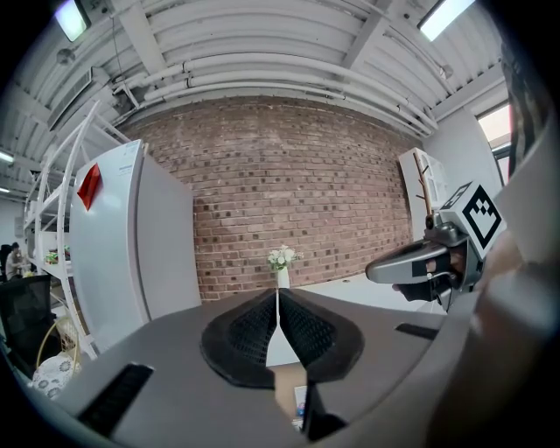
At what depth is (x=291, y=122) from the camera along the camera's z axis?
3.486ft

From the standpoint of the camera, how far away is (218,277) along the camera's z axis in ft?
2.865

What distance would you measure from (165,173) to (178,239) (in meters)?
0.346

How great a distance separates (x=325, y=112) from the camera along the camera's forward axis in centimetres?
114.7

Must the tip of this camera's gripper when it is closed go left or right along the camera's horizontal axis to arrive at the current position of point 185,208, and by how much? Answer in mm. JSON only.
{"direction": "left", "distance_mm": 585}

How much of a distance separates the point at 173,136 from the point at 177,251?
109.8cm

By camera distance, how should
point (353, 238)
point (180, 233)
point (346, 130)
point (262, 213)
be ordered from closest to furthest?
point (180, 233), point (262, 213), point (353, 238), point (346, 130)

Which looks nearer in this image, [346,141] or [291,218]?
[291,218]

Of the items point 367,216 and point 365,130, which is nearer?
point 367,216

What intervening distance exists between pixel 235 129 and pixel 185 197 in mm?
733

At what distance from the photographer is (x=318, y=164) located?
105.9cm

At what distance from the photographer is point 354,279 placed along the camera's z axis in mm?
933

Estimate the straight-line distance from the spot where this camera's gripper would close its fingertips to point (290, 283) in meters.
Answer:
0.926

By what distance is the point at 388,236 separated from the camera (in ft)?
3.692

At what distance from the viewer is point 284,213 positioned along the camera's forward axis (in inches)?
38.52

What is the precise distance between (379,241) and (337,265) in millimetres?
530

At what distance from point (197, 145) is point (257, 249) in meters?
1.005

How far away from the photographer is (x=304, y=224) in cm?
99.5

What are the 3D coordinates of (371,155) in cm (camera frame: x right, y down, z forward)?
(101.5, -75.8, 118.7)

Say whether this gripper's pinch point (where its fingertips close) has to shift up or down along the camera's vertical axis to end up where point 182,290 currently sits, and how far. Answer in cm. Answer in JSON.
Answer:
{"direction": "down", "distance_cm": 31.0}

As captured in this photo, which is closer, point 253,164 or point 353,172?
point 253,164

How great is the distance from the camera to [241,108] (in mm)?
1005

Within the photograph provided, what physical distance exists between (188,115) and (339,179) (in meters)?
1.574

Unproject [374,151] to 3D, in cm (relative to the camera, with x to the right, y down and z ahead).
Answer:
(109.2, -82.6, 120.6)

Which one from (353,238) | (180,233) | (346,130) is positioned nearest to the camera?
(180,233)

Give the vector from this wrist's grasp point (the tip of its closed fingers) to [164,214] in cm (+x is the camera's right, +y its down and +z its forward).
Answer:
(-54.3, -9.7, 39.9)

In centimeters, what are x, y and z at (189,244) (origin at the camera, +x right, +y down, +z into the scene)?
(-57.1, 13.1, 74.6)
